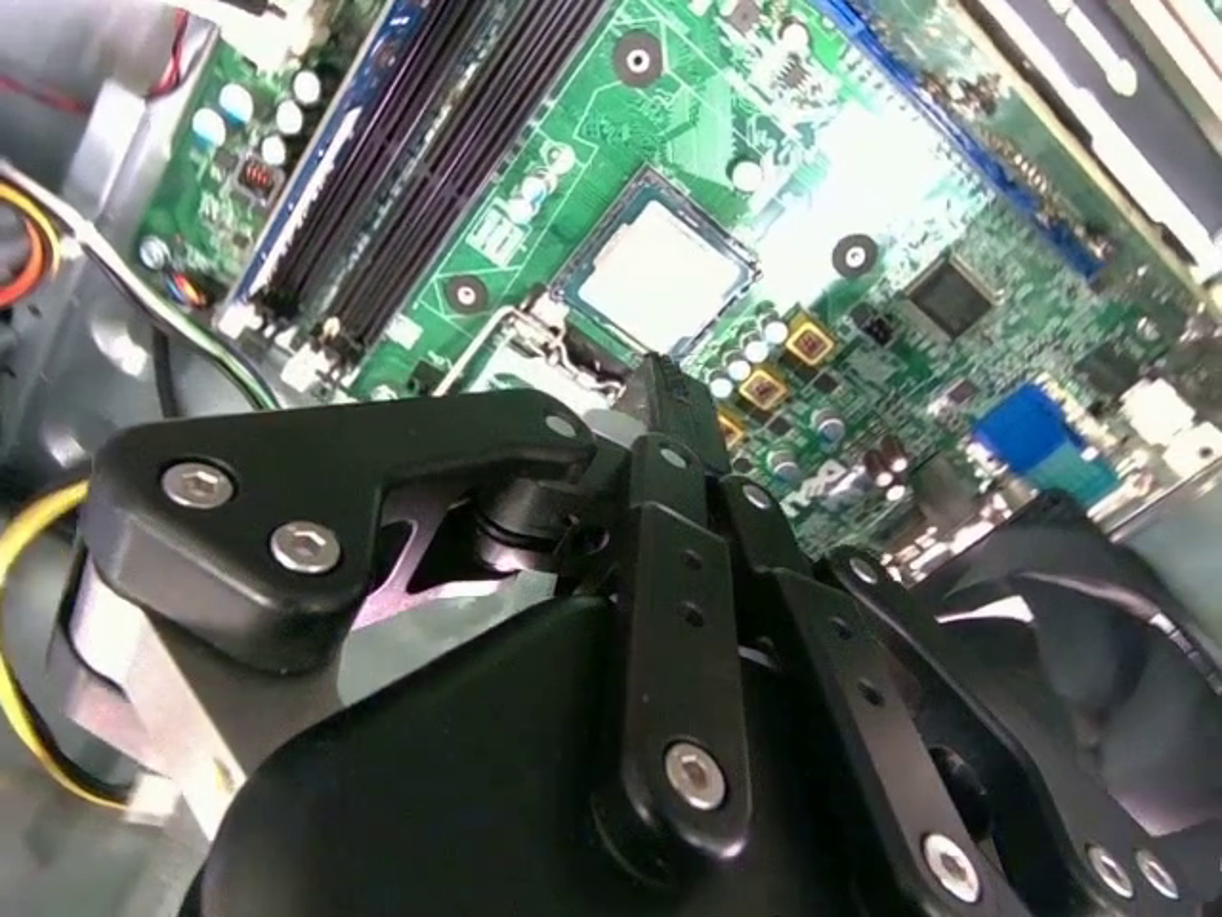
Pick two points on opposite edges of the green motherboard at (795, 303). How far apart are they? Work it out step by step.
True span ≈ 15.4 cm
Edges: (535, 119), (971, 428)
Span in pixels = √((971 - 535)² + (428 - 119)²) = 534 px
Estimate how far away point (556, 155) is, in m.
0.190
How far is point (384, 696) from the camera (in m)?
0.066
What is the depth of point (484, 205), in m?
0.198
